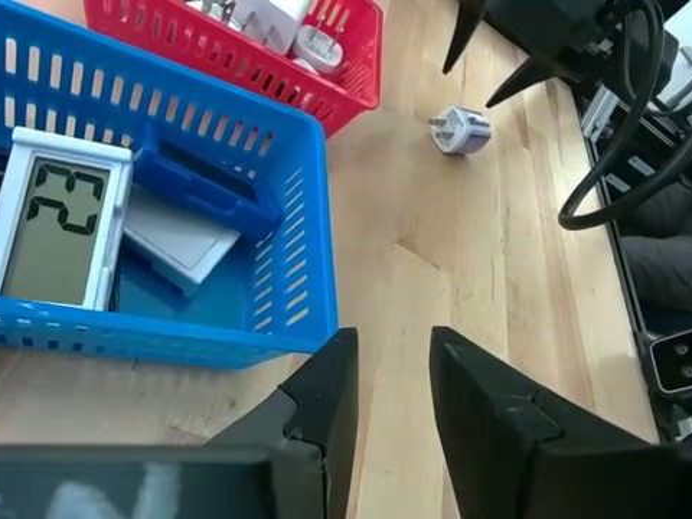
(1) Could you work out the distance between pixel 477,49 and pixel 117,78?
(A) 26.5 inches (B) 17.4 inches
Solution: (B) 17.4 inches
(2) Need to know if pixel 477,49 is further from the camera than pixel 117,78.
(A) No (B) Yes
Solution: (B) Yes
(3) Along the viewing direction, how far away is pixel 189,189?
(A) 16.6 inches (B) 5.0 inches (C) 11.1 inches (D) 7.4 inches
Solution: (D) 7.4 inches
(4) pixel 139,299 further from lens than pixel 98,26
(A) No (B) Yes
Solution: (A) No
